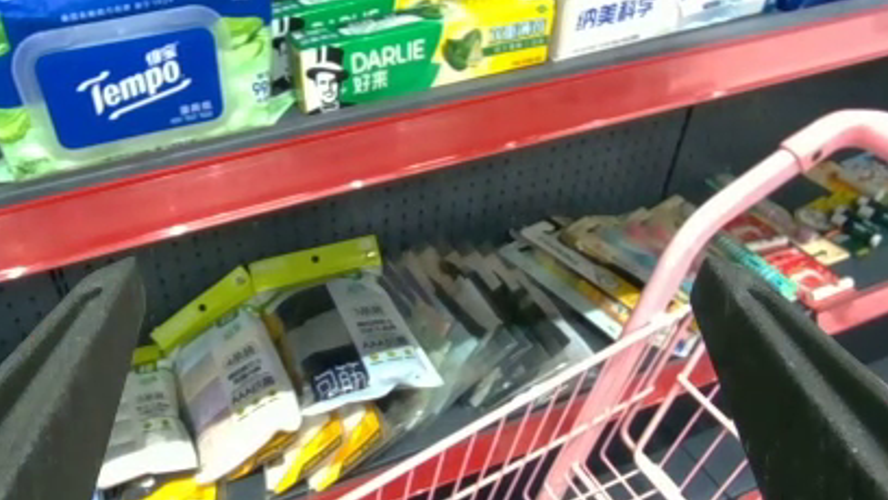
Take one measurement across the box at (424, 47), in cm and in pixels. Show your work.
Real size ≈ 5.2 cm
Opposite edges: (416, 9), (432, 85)
Size in pixels = √((432 − 416)² + (85 − 9)²) = 78 px
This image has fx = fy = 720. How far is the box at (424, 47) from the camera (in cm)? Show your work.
Distance from the camera = focal length × real size ÷ size in pixels = 720 × 5.2 ÷ 78 = 48.0 cm
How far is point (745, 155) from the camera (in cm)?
112.8
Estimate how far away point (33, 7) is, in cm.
35.3
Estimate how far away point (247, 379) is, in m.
0.775
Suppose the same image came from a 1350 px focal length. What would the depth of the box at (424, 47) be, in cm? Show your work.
Distance from the camera = focal length × real size ÷ size in pixels = 1350 × 5.2 ÷ 78 = 90.0 cm
